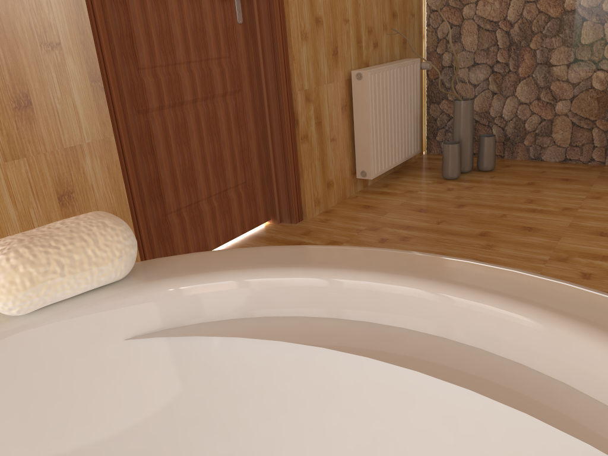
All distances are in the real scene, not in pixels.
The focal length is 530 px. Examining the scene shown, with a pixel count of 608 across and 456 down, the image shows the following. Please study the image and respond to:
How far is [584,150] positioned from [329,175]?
1.63 meters

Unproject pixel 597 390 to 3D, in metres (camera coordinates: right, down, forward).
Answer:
(0.24, 0.13, 0.42)

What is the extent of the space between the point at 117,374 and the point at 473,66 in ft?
11.1

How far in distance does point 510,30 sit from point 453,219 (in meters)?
1.45

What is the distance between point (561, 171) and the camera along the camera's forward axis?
318 centimetres

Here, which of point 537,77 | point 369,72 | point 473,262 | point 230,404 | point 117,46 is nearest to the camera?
point 473,262

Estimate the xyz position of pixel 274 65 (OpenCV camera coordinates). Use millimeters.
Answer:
(-136, -754, 2444)

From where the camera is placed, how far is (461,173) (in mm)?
3311

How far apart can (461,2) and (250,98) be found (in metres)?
1.74

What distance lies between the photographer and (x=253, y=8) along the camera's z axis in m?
2.36

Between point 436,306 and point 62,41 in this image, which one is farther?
point 62,41

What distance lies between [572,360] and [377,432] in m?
0.24

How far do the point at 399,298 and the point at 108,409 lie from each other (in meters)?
0.34

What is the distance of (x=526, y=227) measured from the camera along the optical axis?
7.93ft

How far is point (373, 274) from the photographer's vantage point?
1.83ft

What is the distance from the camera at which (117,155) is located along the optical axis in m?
1.76

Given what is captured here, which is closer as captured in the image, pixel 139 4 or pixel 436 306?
pixel 436 306

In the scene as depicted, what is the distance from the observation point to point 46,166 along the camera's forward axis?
5.15 feet

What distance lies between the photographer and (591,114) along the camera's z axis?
3.14 metres

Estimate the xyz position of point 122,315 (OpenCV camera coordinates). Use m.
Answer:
(-0.20, 0.09, 0.57)

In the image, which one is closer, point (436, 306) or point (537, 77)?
point (436, 306)

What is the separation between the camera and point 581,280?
1.91 metres

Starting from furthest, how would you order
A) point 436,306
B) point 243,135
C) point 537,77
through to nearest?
point 537,77, point 243,135, point 436,306
